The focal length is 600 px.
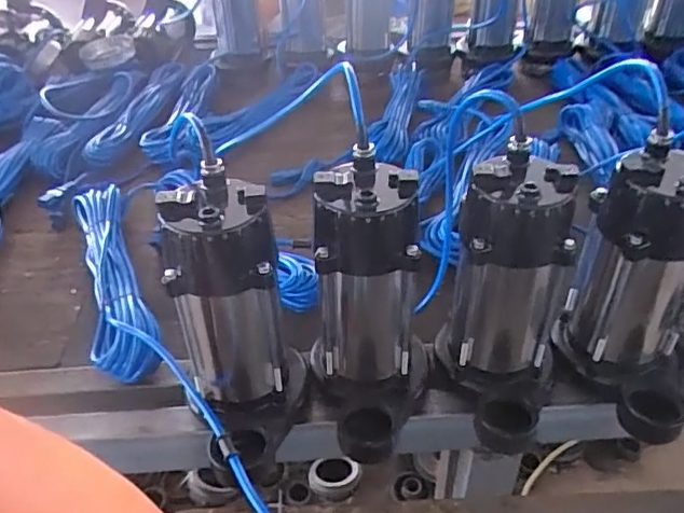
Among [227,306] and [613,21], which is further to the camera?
[613,21]

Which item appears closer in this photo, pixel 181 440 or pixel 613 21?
pixel 181 440

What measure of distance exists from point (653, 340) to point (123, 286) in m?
0.562

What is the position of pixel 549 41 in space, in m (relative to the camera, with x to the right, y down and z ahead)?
(0.402, -0.416, 1.163)

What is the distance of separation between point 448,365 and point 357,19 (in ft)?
2.623

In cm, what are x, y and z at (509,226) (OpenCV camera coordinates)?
(13.3, -2.3, 47.5)

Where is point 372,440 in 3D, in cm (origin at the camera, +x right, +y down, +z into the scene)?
(2.7, 16.1, 52.7)

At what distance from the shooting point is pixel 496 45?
3.918 ft

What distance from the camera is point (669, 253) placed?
1.643 ft

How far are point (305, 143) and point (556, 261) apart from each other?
0.666m

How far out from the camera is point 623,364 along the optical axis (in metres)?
0.592

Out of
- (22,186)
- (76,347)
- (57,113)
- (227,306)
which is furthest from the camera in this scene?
(57,113)

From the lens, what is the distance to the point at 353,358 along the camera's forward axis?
0.611 meters

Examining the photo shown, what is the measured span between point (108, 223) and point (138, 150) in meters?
0.221

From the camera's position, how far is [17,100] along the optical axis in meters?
1.034

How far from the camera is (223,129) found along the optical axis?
101.3cm

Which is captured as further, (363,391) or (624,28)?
(624,28)

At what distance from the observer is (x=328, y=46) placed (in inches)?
44.69

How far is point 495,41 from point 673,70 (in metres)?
0.378

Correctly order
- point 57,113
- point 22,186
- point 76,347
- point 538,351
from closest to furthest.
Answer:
point 538,351 < point 76,347 < point 22,186 < point 57,113

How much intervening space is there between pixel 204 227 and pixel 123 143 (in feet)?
1.857

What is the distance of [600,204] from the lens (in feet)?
1.787

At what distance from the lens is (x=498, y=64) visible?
119.5cm
